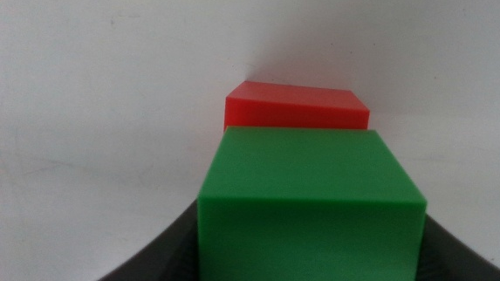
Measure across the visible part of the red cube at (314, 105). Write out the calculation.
Real size ≈ 5.9 cm
Endpoints: (225, 105), (364, 105)
Size in pixels = 364 - 225 = 139 px
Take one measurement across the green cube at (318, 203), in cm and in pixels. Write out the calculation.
Real size ≈ 5.6 cm
Endpoints: (198, 203), (426, 203)
Size in pixels = 426 - 198 = 228 px
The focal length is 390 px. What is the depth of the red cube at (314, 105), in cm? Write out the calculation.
Depth = focal length · real size / size in pixels = 390 · 5.9 / 139 = 16.6 cm
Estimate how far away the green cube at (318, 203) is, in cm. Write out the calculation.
Depth = focal length · real size / size in pixels = 390 · 5.6 / 228 = 9.6 cm
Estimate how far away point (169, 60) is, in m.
0.180
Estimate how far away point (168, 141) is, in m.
0.190
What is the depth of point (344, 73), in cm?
17.9
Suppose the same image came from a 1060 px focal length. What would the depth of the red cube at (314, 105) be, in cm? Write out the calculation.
Depth = focal length · real size / size in pixels = 1060 · 5.9 / 139 = 45.0 cm
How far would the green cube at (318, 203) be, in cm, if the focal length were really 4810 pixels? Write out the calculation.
Depth = focal length · real size / size in pixels = 4810 · 5.6 / 228 = 118.1 cm
